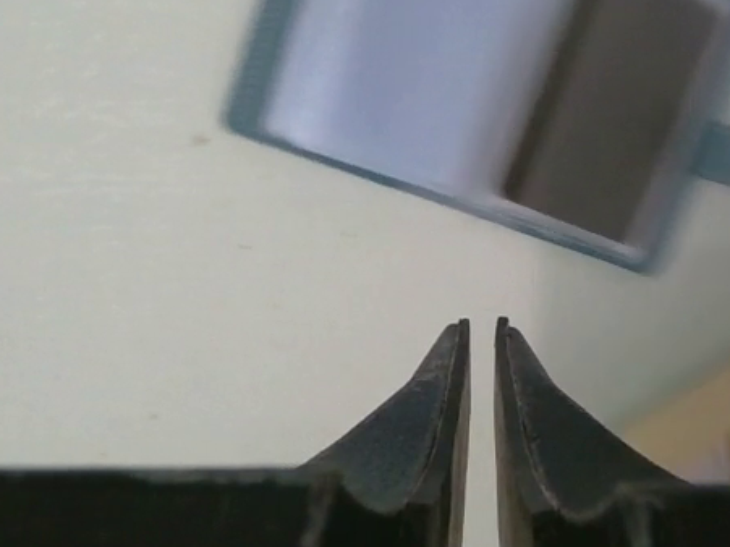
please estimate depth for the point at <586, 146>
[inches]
9.0
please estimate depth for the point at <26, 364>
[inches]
9.6
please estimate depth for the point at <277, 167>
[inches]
9.1
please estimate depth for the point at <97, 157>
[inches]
9.0
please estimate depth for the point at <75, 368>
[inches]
9.6
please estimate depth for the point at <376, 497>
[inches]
2.7
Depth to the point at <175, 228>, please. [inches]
9.3
